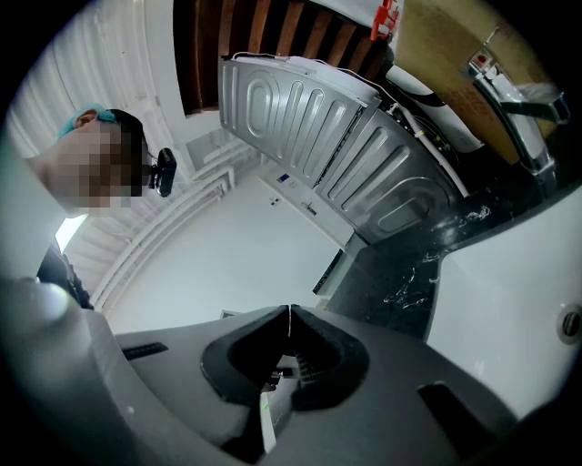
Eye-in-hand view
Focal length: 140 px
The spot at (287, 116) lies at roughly 49.8 cm from the camera.
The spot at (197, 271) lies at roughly 164.5 cm from the camera.
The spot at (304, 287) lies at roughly 192.5 cm from the camera.
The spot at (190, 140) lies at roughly 114.5 cm from the camera.
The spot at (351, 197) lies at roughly 60.8 cm from the camera.
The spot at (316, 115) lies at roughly 43.0 cm from the camera.
